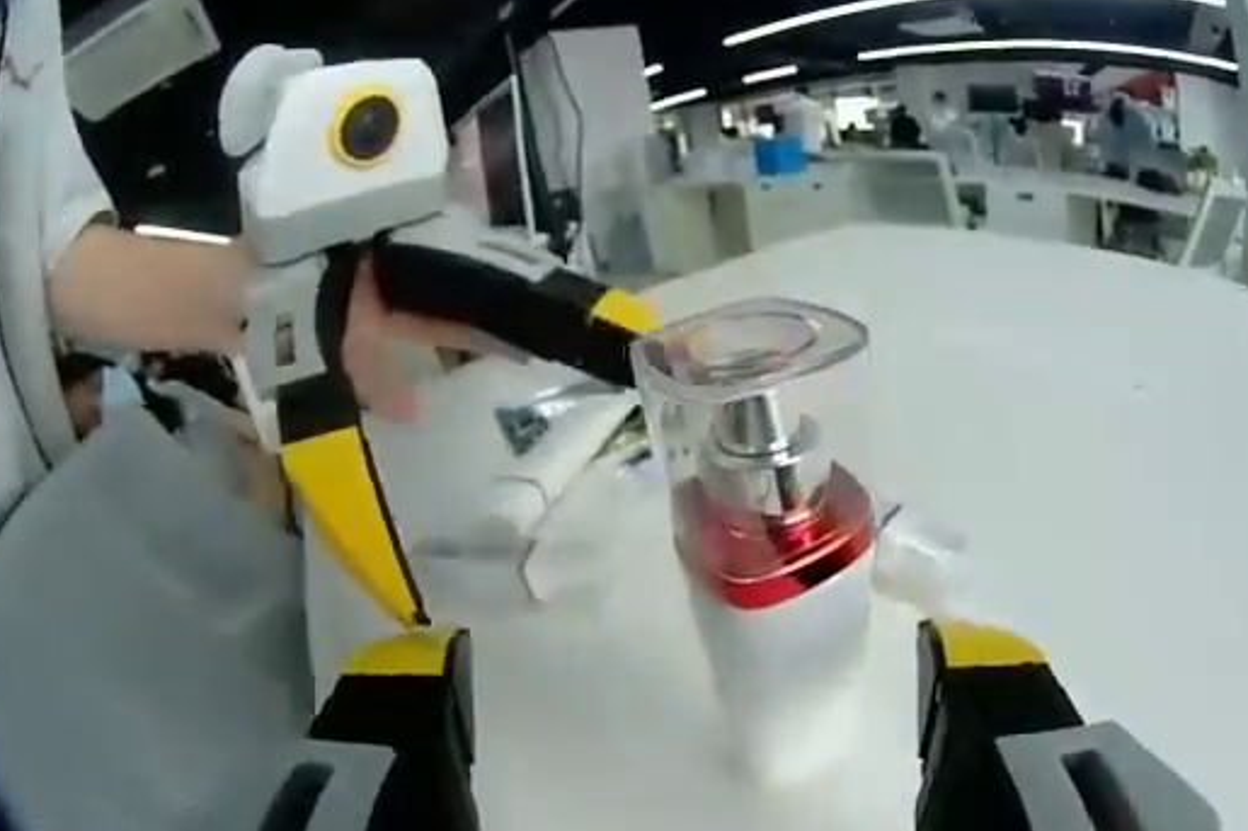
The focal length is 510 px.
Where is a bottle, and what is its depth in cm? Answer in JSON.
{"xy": [754, 386], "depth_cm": 8.0}
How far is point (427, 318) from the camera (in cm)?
17.7
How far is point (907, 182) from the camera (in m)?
1.790
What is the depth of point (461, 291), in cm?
17.1
